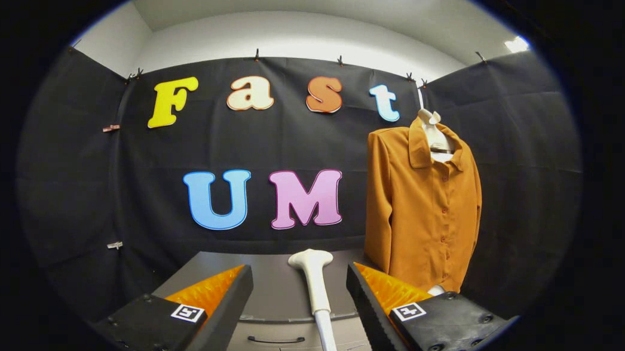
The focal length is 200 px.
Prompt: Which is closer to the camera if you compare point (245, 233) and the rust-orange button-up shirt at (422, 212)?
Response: rust-orange button-up shirt at (422, 212)

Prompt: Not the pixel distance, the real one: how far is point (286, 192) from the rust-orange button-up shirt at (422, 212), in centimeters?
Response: 63.5

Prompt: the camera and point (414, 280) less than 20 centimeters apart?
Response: no

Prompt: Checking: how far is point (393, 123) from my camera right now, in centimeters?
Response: 115.3

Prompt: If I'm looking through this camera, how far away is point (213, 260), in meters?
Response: 0.472

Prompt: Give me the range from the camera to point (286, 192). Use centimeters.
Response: 93.2

